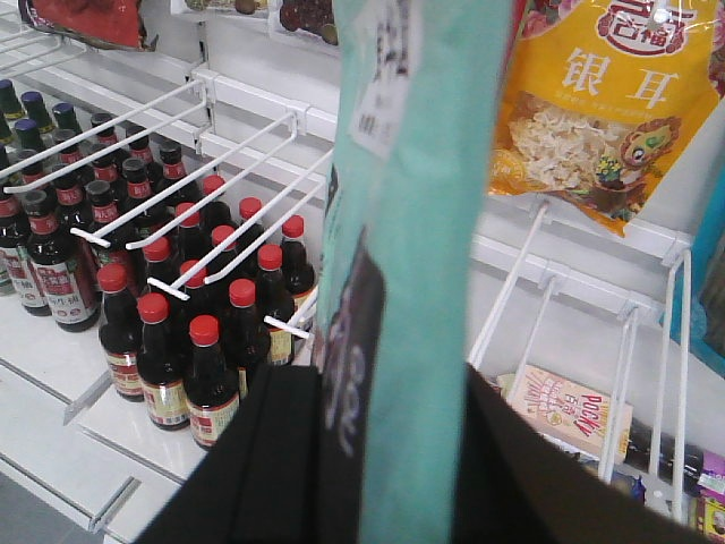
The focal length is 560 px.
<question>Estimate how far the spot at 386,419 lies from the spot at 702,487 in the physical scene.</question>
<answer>83.9 centimetres</answer>
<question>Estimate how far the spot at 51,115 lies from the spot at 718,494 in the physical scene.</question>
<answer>113.2 centimetres</answer>
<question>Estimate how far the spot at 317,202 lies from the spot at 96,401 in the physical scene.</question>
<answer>40.9 centimetres</answer>
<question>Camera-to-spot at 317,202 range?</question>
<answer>79.0 centimetres</answer>
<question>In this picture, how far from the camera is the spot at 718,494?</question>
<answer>72.0 centimetres</answer>
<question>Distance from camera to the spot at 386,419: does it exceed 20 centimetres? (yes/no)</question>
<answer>no</answer>
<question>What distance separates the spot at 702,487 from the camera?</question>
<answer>72.9 centimetres</answer>
